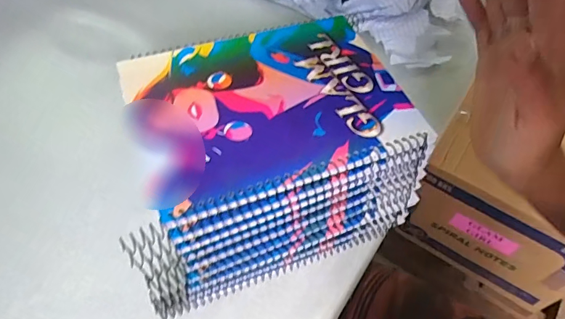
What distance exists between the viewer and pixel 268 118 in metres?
0.310

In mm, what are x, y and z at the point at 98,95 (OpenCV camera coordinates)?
(-194, -68, 457)

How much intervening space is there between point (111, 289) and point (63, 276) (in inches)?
1.65

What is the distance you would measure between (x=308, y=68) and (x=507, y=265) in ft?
2.711

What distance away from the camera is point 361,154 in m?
0.294

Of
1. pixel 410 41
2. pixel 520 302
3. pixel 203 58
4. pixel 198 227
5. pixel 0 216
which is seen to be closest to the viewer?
pixel 198 227

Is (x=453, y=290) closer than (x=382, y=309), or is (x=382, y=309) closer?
(x=382, y=309)

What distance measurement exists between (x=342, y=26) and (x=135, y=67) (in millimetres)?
176

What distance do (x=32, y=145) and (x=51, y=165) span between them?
41 millimetres

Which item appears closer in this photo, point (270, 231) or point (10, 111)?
point (270, 231)

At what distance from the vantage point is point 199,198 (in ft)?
0.881

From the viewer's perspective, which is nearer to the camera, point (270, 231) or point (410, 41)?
point (270, 231)

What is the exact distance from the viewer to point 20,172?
414 mm

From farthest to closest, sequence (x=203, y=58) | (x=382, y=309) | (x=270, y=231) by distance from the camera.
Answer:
(x=382, y=309)
(x=203, y=58)
(x=270, y=231)

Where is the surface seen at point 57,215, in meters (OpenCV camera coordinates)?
(-0.196, 0.049, 0.379)

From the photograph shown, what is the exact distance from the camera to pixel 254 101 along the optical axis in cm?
31.7

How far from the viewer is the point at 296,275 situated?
359 mm

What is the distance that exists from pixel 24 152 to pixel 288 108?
0.936ft

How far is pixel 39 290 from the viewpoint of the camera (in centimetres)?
34.1

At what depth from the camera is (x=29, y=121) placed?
45.5 cm

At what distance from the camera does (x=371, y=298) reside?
478 millimetres

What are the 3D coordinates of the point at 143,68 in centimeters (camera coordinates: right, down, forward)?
(-10.6, -7.0, 33.1)
